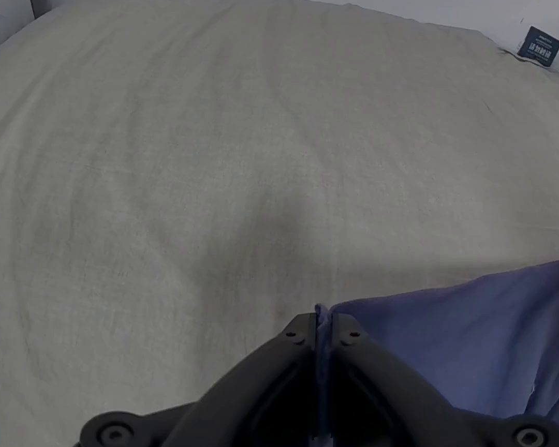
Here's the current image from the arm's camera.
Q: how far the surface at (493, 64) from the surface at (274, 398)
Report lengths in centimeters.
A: 81.6cm
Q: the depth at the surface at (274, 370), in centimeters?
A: 7.8cm
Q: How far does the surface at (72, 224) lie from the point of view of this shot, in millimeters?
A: 240mm
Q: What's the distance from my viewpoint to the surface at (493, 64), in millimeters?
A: 518mm
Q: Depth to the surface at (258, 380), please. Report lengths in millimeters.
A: 74mm
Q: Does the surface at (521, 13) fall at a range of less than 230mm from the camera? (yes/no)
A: no
